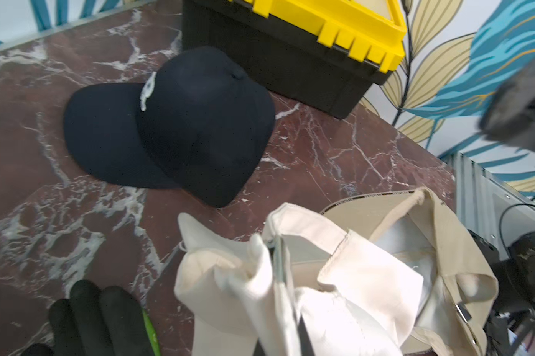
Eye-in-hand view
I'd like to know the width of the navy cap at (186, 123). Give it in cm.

15.9 cm.

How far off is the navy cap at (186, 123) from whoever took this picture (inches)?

10.8 in.

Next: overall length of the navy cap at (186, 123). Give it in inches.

9.7 in.

